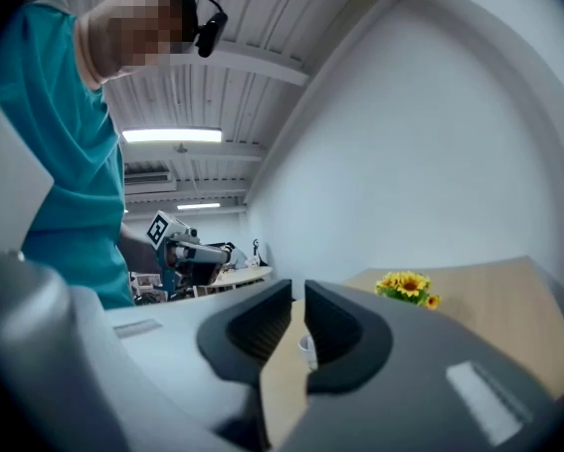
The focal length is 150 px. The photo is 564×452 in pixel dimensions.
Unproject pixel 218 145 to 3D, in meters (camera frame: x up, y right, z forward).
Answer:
(1.335, -1.112, 2.271)

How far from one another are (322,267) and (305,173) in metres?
1.05

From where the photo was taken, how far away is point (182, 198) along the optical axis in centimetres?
451.4

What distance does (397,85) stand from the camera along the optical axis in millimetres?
521

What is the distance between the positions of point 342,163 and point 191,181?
3.79 metres

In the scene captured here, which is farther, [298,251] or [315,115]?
[298,251]

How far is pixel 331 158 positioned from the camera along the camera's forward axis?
120.2 centimetres

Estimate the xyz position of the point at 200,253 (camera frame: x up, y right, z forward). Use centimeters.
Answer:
(-5.3, -15.3, 26.8)

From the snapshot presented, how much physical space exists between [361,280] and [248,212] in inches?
157.10

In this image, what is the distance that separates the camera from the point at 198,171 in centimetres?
316.3

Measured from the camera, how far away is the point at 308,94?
1.20 m

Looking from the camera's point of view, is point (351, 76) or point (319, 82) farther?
point (319, 82)

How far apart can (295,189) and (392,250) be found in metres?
1.31

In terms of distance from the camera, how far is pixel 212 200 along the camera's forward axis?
4.83 m

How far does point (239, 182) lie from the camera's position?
3.98m

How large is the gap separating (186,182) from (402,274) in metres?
4.37

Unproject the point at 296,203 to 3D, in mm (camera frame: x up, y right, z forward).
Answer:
(281, 186, 1857)

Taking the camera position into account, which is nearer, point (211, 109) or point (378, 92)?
point (378, 92)

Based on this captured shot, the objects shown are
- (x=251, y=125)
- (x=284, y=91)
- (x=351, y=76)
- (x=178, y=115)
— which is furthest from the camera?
(x=251, y=125)

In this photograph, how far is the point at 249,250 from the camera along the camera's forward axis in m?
4.70

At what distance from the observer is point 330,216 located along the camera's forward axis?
4.394ft

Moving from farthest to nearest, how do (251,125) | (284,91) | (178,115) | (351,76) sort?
(251,125) → (284,91) → (178,115) → (351,76)

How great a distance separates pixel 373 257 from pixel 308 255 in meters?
0.88
